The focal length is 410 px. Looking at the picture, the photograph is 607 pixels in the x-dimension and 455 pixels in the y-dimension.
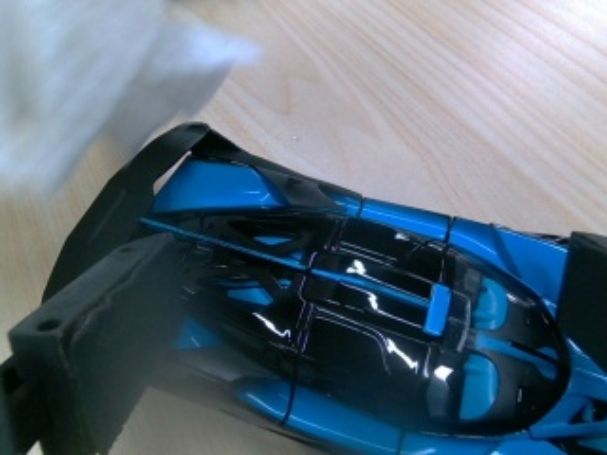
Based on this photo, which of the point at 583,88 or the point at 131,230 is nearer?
the point at 131,230

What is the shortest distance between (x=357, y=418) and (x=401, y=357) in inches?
0.63

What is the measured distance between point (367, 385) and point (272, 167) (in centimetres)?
6.3

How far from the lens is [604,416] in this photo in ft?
0.271

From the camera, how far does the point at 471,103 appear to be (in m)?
0.162

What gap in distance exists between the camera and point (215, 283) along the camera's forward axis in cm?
9.9

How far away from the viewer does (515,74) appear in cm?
16.8

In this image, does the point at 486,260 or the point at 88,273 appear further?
the point at 486,260

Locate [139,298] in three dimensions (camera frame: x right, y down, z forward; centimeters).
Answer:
(-2.7, 1.2, 6.9)

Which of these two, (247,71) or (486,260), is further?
(247,71)

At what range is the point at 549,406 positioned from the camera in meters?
0.084

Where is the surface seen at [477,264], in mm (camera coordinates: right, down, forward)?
(43, 9, 99)

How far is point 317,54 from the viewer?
186 mm

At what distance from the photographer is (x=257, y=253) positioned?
101 mm

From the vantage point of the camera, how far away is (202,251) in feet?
0.342

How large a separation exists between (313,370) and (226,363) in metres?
0.020

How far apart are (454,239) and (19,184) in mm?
157
